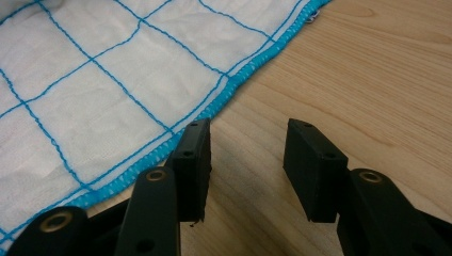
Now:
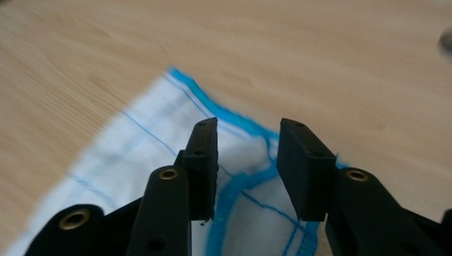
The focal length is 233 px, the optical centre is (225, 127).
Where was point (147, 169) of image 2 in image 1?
out of view
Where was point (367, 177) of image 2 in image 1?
on the gripper
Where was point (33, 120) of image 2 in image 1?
out of view
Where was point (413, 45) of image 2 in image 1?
out of view
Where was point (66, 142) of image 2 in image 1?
out of view
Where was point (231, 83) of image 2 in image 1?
out of view
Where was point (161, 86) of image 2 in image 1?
out of view
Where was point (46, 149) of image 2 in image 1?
out of view
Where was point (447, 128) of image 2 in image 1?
out of view
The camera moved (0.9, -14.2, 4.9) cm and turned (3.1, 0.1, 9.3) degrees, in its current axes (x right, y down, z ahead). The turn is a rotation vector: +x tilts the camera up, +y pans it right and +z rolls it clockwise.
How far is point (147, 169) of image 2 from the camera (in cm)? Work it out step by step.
In image 1: out of view, so can't triangulate
Depth ≈ 15.8 cm
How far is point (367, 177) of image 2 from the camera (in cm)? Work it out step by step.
In image 1: it moves with the camera, so can't triangulate
Depth ≈ 6.4 cm
